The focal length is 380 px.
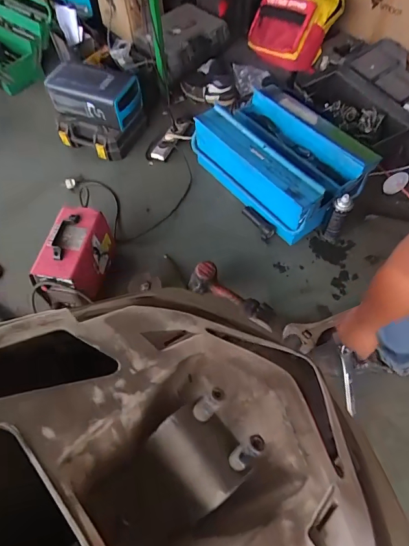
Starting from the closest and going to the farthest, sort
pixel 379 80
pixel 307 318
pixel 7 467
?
pixel 7 467, pixel 307 318, pixel 379 80

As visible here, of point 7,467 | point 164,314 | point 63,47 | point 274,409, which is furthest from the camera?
point 63,47

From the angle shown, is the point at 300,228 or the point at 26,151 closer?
the point at 300,228

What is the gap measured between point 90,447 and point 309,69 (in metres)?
1.68

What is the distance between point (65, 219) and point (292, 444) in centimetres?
99.4

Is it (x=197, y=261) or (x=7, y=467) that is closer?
(x=7, y=467)

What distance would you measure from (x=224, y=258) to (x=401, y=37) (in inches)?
43.64

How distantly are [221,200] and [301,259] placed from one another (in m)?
0.37

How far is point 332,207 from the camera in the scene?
1238 millimetres

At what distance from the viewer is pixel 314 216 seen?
1245 millimetres

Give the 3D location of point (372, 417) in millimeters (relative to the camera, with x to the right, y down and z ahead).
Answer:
(453, 389, 1018)

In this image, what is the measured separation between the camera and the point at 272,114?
1371mm

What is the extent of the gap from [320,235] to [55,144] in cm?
108.9

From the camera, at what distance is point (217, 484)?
246mm

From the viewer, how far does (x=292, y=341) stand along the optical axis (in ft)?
3.61

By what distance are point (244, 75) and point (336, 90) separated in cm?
37.0

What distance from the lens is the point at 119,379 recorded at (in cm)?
28.5

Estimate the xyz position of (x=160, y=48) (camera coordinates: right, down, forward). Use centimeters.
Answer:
(-16.6, -85.2, 142.7)

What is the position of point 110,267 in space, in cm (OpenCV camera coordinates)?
(-30.8, -1.7, 123.1)

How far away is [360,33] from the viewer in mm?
1522

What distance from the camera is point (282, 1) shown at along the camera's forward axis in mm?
1468

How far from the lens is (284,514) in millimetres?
257

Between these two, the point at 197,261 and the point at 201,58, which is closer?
the point at 197,261
